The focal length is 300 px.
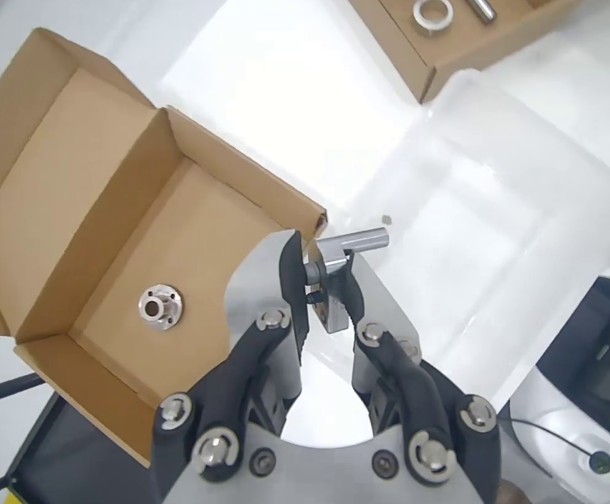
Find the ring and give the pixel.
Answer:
[433,29]

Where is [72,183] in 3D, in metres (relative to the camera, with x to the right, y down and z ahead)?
(-0.266, -0.078, 0.329)

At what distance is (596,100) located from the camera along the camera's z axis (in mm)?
326

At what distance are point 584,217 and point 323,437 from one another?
400 mm

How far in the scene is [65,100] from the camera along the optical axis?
1.192ft

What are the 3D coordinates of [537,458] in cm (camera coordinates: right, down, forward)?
(48.1, 42.5, 55.2)

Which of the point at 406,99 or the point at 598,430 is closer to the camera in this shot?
the point at 406,99

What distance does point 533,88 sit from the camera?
33.8cm

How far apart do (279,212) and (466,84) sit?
226 mm

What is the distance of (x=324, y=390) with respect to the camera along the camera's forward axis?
0.344 meters

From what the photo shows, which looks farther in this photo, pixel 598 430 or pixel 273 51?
pixel 598 430

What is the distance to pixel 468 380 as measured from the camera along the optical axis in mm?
331

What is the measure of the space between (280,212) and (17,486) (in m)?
0.906

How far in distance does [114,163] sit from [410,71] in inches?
13.49

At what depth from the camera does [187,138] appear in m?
0.330

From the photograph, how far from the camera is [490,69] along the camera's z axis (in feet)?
1.136

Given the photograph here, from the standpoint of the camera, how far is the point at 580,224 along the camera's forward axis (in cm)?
32.1

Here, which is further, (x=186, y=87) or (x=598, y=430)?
(x=598, y=430)
